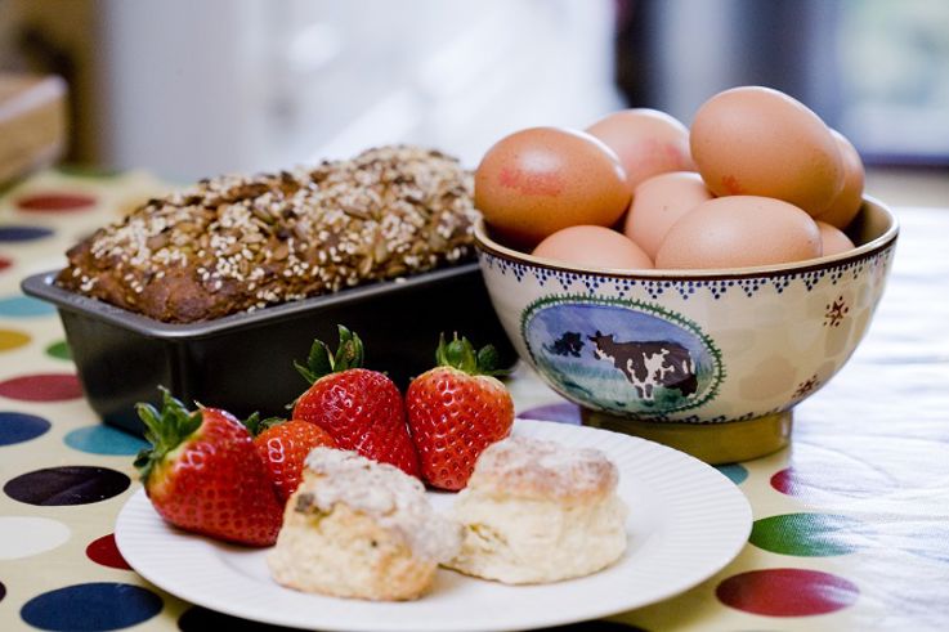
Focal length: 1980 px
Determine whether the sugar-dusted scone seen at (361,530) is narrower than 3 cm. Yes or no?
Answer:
No
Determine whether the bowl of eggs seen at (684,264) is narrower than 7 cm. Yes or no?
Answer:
No
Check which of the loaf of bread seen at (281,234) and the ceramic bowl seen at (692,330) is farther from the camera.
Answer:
The loaf of bread
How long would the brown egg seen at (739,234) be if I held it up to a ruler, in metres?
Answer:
0.053 m
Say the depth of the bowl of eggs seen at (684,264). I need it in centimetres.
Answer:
67.6 cm
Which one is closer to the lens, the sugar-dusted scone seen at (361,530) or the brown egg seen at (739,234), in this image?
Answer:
The sugar-dusted scone
